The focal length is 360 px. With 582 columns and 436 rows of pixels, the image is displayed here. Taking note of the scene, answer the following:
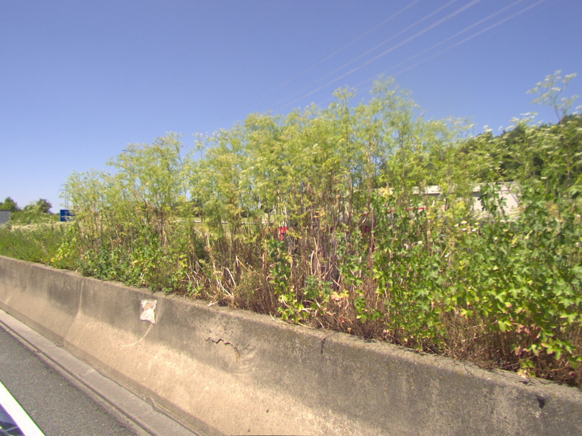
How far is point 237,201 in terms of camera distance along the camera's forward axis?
3236 millimetres

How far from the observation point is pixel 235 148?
3953 millimetres

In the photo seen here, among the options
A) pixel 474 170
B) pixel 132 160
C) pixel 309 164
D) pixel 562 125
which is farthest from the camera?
pixel 132 160

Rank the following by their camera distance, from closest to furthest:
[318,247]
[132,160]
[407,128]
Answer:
[407,128] → [318,247] → [132,160]

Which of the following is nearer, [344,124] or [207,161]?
[344,124]

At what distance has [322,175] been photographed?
2.90m

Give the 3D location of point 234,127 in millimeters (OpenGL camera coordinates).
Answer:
(-600, 935, -3824)

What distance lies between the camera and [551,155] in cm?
210

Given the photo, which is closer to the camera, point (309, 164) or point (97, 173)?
point (309, 164)

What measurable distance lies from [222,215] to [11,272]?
231 inches

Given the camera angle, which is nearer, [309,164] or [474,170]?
[474,170]

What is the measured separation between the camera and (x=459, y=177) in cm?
243

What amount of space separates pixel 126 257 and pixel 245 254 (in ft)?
5.26

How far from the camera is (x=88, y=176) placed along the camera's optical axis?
4.97 m

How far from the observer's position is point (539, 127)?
86.2 inches

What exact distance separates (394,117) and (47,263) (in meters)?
6.07

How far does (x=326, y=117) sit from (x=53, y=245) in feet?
20.2

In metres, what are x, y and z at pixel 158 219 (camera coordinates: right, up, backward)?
(-1.76, -0.02, -4.70)

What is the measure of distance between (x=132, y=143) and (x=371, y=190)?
9.76 ft

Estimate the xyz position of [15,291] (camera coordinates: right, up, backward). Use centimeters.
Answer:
(-488, -126, -616)

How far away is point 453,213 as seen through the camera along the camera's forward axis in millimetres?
2325

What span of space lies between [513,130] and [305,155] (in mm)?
1424

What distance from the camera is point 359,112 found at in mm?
3027
